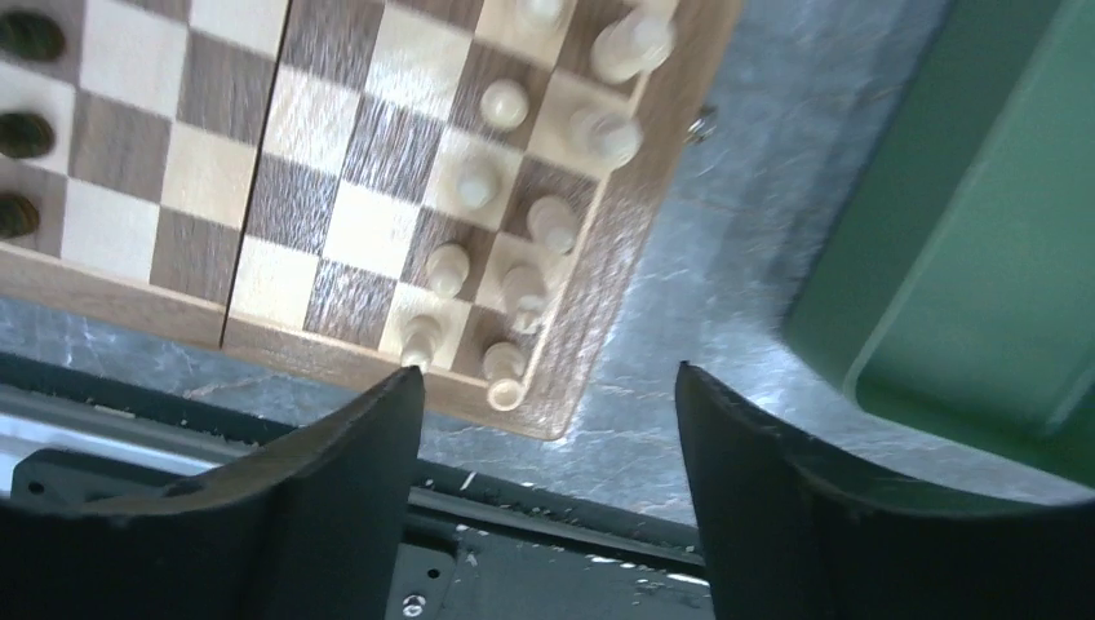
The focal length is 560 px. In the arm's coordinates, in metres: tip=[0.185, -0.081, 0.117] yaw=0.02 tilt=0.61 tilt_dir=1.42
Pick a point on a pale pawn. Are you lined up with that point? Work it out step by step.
Pale pawn: pixel (504, 358)
Spot straight below the gripper: (530, 308)
Offset right in the image ≈ -0.011 m
Offset up in the image ≈ -0.022 m
Image right, in the arm's axes = (cos(yaw), sin(yaw)) = (cos(0.02), sin(0.02)) = (1.000, 0.020)
Image up, in the arm's axes = (-sin(yaw), cos(yaw)) = (-0.020, 1.000)
Move = offset right × image right + offset up × image up = -0.011 × (1.000, 0.020) + (-0.022) × (-0.020, 1.000) = (-0.011, -0.022) m
Target = tip + move = (0.185, -0.081) + (-0.011, -0.022) = (0.174, -0.103) m
Length of the move = √((-0.011)² + (-0.022)²) = 0.025 m
Lined up (within 0.02 m)? 0.025 ≥ 0.02, so no
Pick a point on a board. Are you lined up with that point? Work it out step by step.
Board: pixel (150, 97)
Spot straight below the gripper: (530, 308)
Offset right in the image ≈ -0.127 m
Offset up in the image ≈ 0.078 m
Image right, in the arm's axes = (cos(yaw), sin(yaw)) = (cos(0.02), sin(0.02)) = (1.000, 0.020)
Image up, in the arm's axes = (-sin(yaw), cos(yaw)) = (-0.020, 1.000)
Move = offset right × image right + offset up × image up = -0.127 × (1.000, 0.020) + 0.078 × (-0.020, 1.000) = (-0.129, 0.075) m
Target = tip + move = (0.185, -0.081) + (-0.129, 0.075) = (0.056, -0.006) m
Length of the move = √((-0.129)² + 0.075²) = 0.149 m
Lined up (within 0.02 m)? 0.149 ≥ 0.02, so no
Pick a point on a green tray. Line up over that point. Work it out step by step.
Green tray: pixel (940, 323)
Spot straight below the gripper: (530, 308)
Offset right in the image ≈ 0.206 m
Offset up in the image ≈ -0.024 m
Image right, in the arm's axes = (cos(yaw), sin(yaw)) = (cos(0.02), sin(0.02)) = (1.000, 0.020)
Image up, in the arm's axes = (-sin(yaw), cos(yaw)) = (-0.020, 1.000)
Move = offset right × image right + offset up × image up = 0.206 × (1.000, 0.020) + (-0.024) × (-0.020, 1.000) = (0.206, -0.020) m
Target = tip + move = (0.185, -0.081) + (0.206, -0.020) = (0.391, -0.101) m
Length of the move = √(0.206² + (-0.020)²) = 0.207 m
Lined up before moving (within 0.02 m)? 0.207 ≥ 0.02, so no
